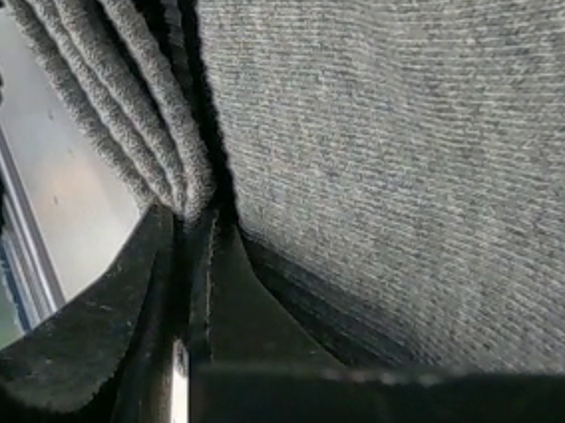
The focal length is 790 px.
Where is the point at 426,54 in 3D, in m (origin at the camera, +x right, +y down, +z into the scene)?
(0.017, -0.018, 0.090)

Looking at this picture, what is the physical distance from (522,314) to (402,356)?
0.079ft

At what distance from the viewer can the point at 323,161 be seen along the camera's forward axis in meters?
0.113

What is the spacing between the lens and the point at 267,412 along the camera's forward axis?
3.4 centimetres

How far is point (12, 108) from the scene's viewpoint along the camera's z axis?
319 millimetres

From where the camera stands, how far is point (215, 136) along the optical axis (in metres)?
0.137

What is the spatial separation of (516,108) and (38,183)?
0.258m

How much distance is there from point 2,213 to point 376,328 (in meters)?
0.320

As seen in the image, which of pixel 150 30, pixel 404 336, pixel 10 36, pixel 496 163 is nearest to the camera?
pixel 496 163

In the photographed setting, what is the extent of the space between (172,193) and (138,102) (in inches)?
0.72

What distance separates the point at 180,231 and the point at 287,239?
0.68 inches

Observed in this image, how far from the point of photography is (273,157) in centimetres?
12.3

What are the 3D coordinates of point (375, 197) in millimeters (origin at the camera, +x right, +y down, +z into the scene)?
(12, -2, 106)

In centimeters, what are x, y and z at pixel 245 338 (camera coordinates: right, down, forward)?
(-0.4, 1.3, 8.5)

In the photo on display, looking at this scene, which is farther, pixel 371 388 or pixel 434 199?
pixel 434 199

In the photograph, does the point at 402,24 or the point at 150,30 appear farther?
the point at 150,30

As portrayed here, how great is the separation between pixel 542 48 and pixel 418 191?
0.091 feet

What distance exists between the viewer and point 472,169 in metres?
0.091

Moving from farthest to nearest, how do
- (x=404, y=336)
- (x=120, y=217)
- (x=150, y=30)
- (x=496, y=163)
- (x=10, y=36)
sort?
(x=10, y=36), (x=120, y=217), (x=150, y=30), (x=404, y=336), (x=496, y=163)

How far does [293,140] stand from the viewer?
117 millimetres

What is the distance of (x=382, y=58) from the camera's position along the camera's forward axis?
0.097 metres

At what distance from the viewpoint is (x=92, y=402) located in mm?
47

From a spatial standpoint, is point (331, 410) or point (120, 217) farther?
point (120, 217)
